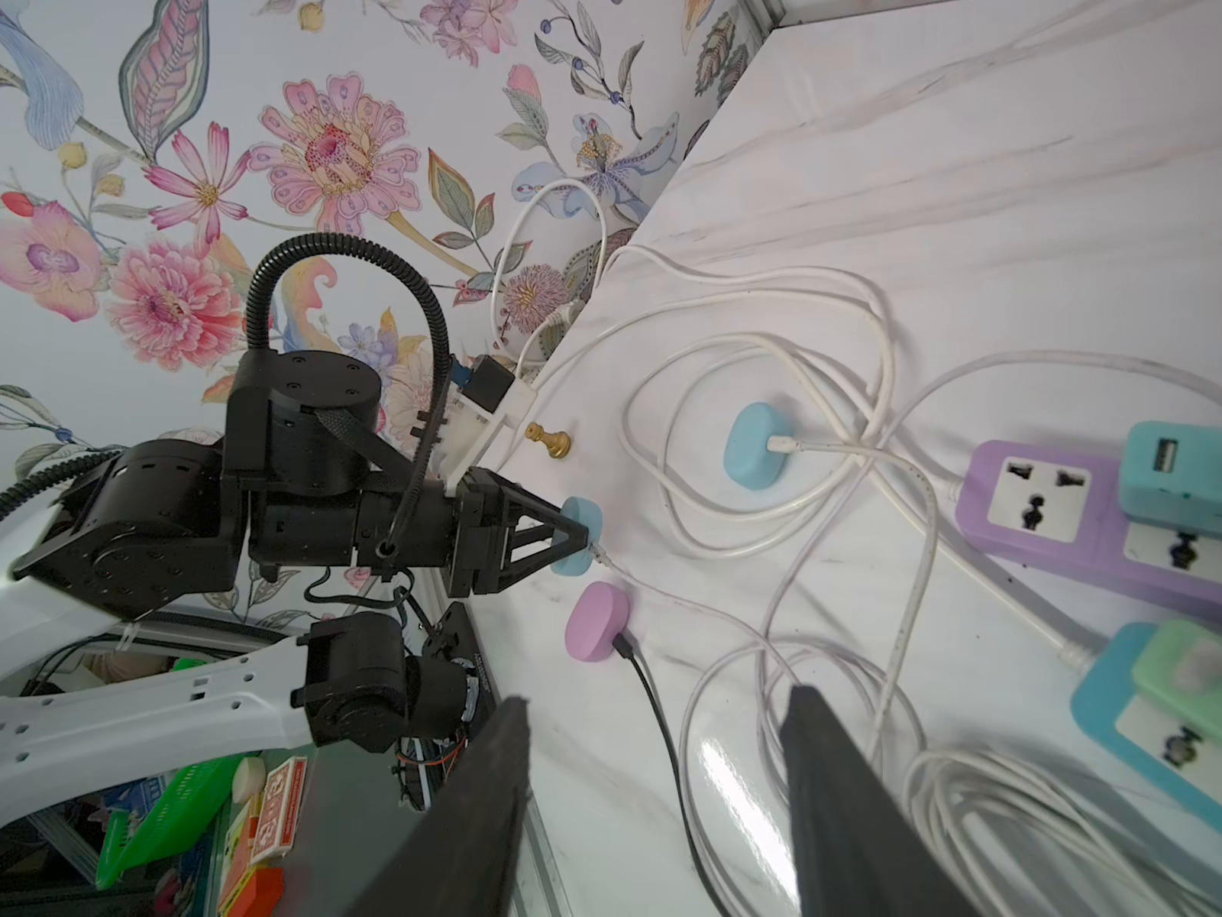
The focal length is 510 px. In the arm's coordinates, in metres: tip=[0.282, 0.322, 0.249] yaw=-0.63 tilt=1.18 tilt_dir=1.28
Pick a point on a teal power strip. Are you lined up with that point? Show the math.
Teal power strip: pixel (1097, 699)
Where the gripper would land if lowered vertically: (938, 784)
Offset right in the image: about 0.069 m
Offset up in the image: about 0.026 m
Image right, in the arm's axes = (cos(yaw), sin(yaw)) = (cos(-0.63), sin(-0.63)) = (0.808, -0.589)
Image up, in the arm's axes = (-sin(yaw), cos(yaw)) = (0.589, 0.808)
Move = offset right * image right + offset up * image up = 0.069 * (0.808, -0.589) + 0.026 * (0.589, 0.808) = (0.071, -0.020) m
Target = tip + move = (0.282, 0.322) + (0.071, -0.020) = (0.353, 0.302) m
Distance to move = sqrt(0.071^2 + (-0.020)^2) = 0.074 m
Lined up (within 0.02 m)? 0.074 >= 0.02, so no
